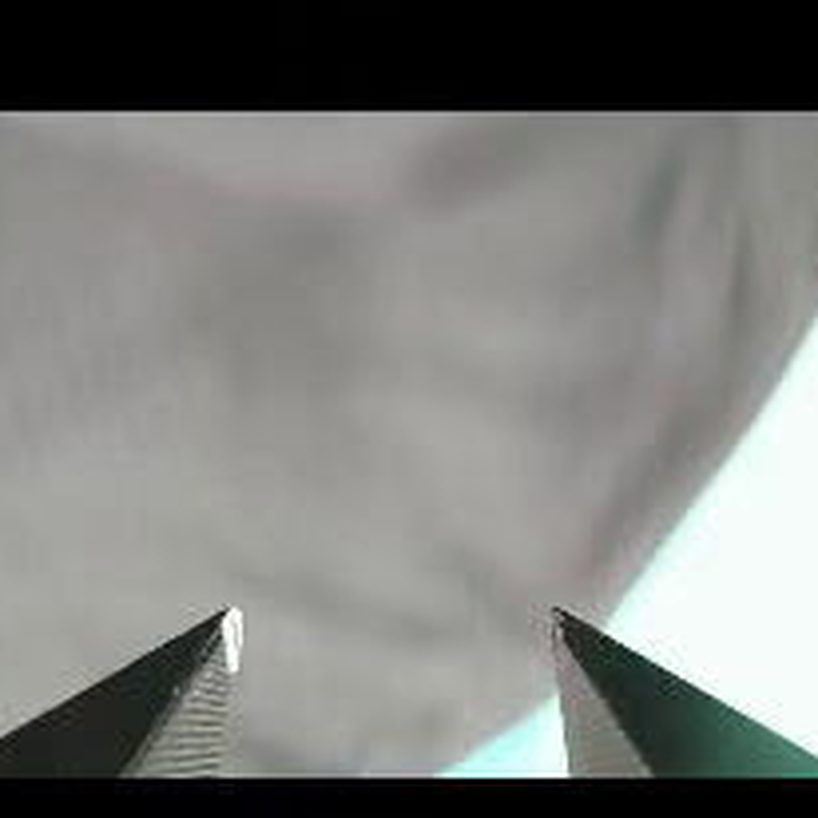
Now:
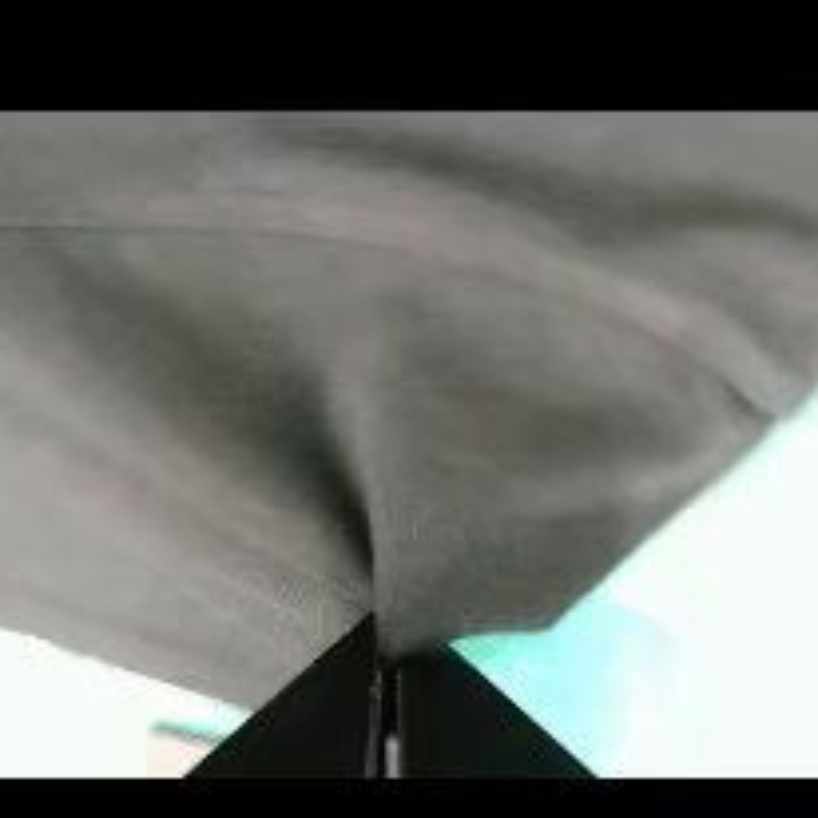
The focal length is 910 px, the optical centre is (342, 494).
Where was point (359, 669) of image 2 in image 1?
on the gripper
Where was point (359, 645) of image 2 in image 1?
on the gripper
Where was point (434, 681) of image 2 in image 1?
on the gripper
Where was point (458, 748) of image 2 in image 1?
on the gripper
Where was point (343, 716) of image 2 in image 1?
on the gripper
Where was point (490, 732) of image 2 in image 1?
on the gripper
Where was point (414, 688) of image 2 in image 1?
on the gripper
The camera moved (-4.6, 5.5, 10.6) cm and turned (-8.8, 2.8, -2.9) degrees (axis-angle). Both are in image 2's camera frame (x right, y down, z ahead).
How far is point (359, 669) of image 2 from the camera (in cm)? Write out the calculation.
In image 1: it moves with the camera, so can't triangulate
Depth by eye ≈ 13.8 cm
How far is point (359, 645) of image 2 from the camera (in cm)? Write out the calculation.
In image 1: it moves with the camera, so can't triangulate
Depth by eye ≈ 14.8 cm
